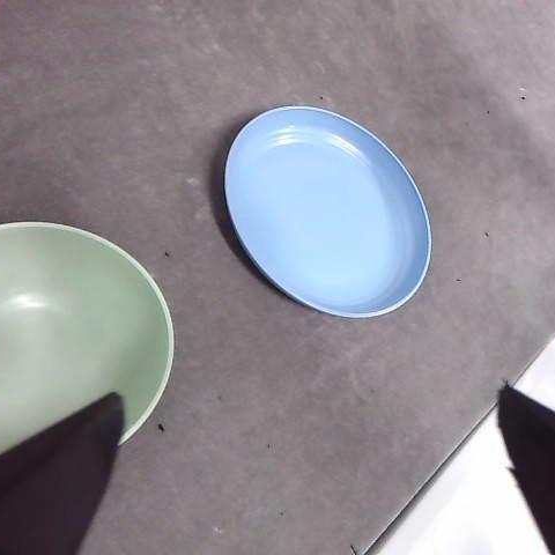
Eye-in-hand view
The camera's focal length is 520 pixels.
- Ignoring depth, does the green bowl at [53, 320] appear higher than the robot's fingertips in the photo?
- Yes
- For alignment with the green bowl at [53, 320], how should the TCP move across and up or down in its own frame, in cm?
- 16.5 cm left; 7.1 cm down
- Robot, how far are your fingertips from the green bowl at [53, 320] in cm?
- 26.7 cm
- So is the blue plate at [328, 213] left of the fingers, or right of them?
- Right
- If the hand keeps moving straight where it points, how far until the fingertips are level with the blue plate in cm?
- 35.4 cm
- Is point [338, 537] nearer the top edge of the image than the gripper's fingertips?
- No
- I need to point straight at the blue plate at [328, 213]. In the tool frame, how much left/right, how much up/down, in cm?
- 1.3 cm right; 3.8 cm down
